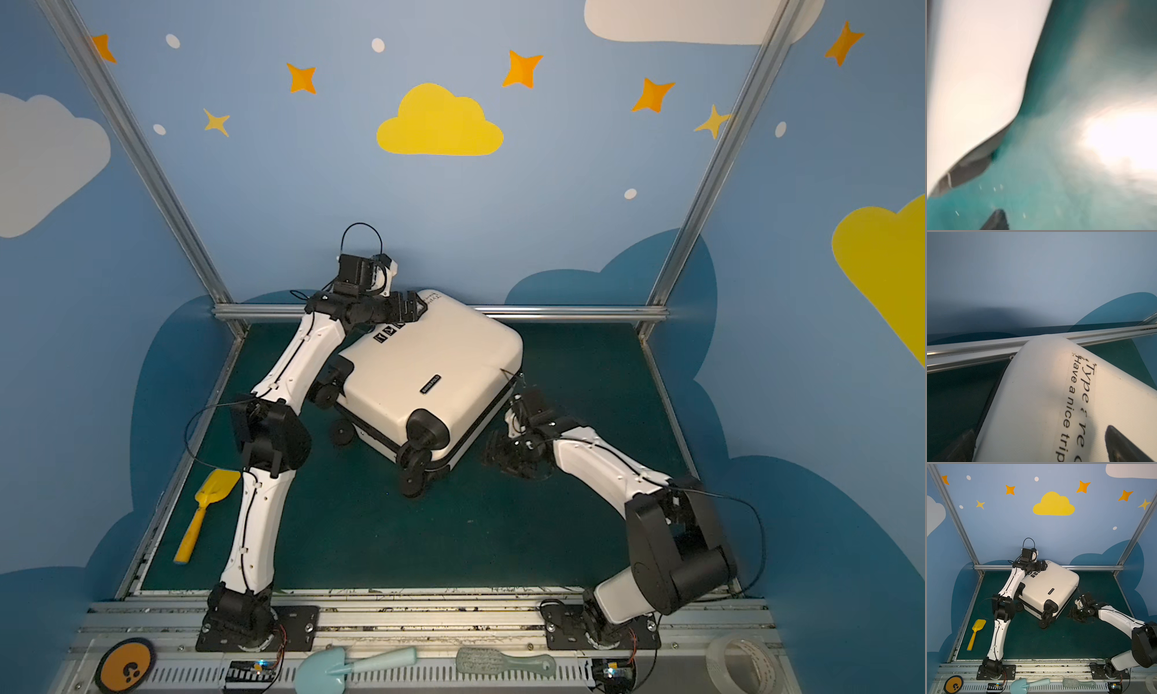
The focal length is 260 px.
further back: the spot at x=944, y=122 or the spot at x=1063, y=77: The spot at x=1063, y=77
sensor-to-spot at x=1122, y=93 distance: 0.147 m
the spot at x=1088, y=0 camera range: 0.139 m
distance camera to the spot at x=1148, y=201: 0.164 m
